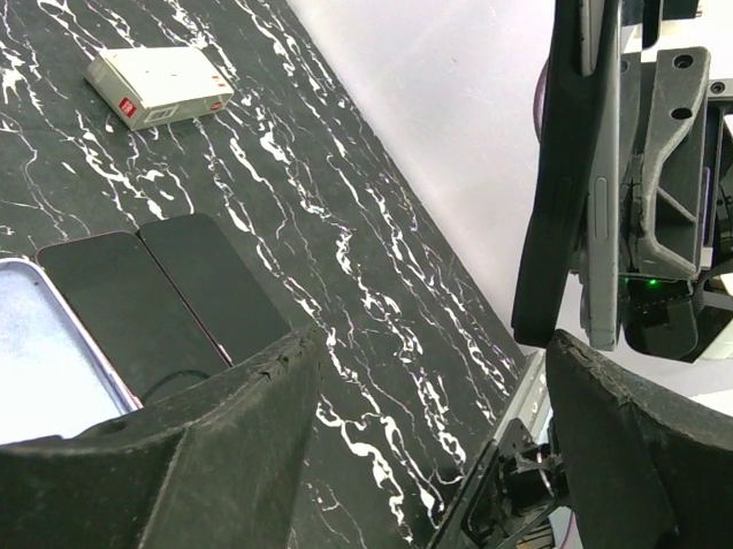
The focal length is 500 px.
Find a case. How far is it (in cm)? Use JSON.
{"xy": [129, 299], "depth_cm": 33.6}
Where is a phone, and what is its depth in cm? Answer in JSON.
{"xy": [602, 170], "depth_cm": 11.7}
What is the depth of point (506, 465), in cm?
54.0
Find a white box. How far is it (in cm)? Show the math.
Position in the image: (158, 84)
Endpoints: (95, 90), (228, 84)
Span in the image = √((228 - 95)² + (90 - 84)²) = 133 px
True span ≈ 11.6 cm
Depth = focal length · true span / span in the image = 500 · 11.6 / 133 = 43.6 cm
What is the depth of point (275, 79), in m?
0.621
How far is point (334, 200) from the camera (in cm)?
58.9
